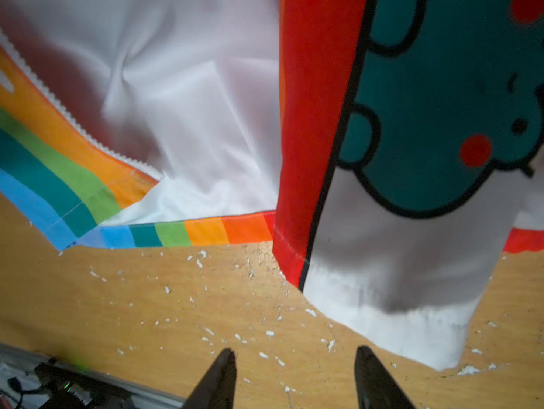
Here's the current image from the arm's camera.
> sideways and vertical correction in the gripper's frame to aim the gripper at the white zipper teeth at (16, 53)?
left: 0.14 metres and up: 0.10 metres
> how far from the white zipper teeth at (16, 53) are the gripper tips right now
0.20 metres
